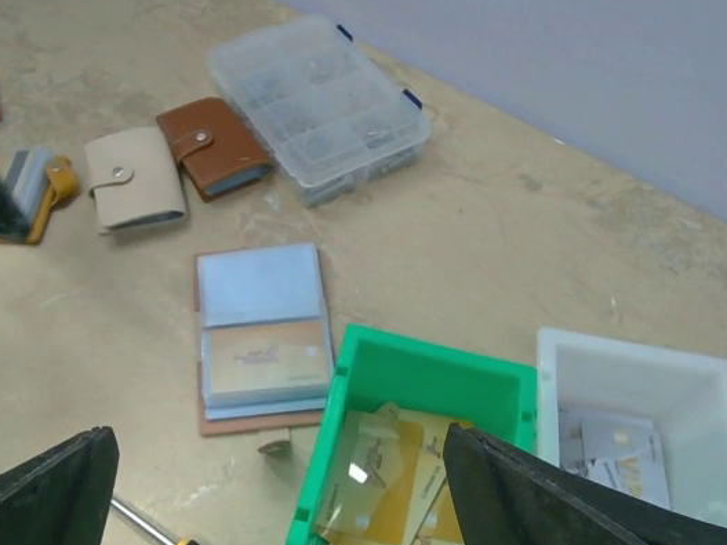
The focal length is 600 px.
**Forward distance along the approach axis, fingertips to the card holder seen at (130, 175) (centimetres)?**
36.2 cm

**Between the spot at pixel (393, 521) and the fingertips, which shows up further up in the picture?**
the fingertips

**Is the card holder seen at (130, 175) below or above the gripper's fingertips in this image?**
above

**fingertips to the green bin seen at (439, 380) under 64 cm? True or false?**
true

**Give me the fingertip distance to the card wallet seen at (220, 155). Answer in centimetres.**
42.8 cm

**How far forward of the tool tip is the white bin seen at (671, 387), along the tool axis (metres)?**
0.143 m

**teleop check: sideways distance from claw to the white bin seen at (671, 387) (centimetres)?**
right by 24.8 cm

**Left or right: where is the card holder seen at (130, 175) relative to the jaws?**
left

